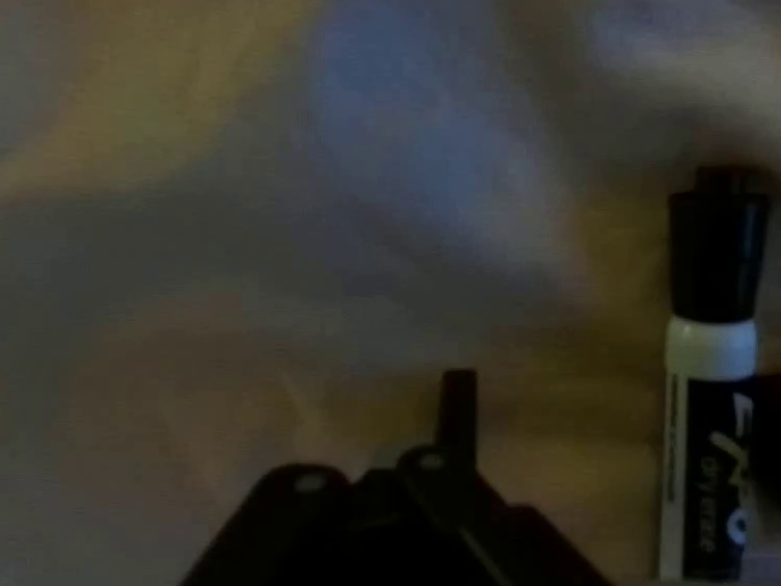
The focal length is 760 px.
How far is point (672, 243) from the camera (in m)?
0.150
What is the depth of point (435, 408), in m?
0.176
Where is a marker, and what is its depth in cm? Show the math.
Location: (717, 213)
Endpoints: (667, 372), (751, 375)
Apparent size = sqrt((751 - 667)**2 + (375 - 372)**2) = 84 px
True size ~ 1.6 cm
Depth = focal length * true size / apparent size = 760 * 1.6 / 84 = 14.5 cm
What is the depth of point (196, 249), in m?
0.174
